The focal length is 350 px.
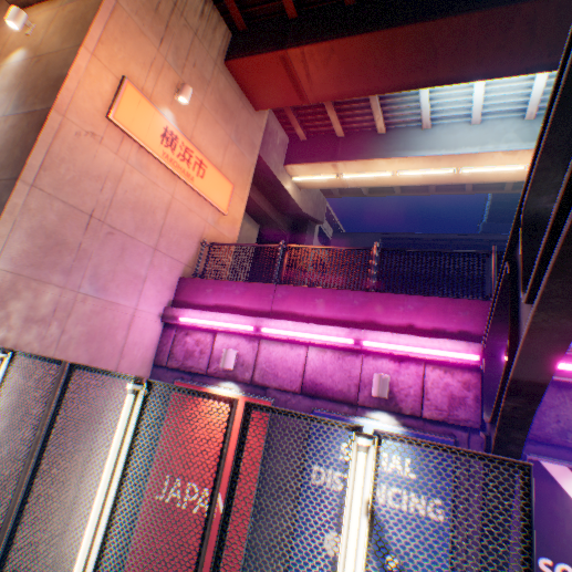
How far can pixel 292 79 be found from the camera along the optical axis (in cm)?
1070

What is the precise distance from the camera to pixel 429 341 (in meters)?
6.63

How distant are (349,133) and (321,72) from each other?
474 centimetres

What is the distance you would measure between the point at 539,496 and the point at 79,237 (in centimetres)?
921

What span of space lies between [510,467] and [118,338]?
25.7 feet

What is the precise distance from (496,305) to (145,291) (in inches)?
298

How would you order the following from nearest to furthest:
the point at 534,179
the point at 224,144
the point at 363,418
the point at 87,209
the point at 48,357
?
the point at 534,179 → the point at 48,357 → the point at 363,418 → the point at 87,209 → the point at 224,144

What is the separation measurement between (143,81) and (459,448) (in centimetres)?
935

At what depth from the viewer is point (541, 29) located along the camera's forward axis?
300 inches

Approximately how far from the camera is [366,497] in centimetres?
292

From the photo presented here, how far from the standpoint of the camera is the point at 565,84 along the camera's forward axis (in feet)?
5.56

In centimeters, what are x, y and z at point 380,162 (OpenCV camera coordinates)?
(386, -509, 1391)

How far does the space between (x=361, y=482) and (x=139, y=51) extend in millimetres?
9486

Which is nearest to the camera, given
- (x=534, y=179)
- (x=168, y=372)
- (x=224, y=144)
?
(x=534, y=179)

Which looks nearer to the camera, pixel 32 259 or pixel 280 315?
pixel 32 259

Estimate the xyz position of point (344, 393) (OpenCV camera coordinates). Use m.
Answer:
(1.19, 2.12, 7.19)

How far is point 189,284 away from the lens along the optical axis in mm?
9634

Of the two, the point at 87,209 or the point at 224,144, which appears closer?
the point at 87,209

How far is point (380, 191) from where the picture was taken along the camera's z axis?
1920 centimetres

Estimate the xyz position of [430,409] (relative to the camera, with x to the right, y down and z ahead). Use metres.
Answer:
(2.66, 2.24, 6.47)

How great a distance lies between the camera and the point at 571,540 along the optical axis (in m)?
5.19

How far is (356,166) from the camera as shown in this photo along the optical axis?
14531mm
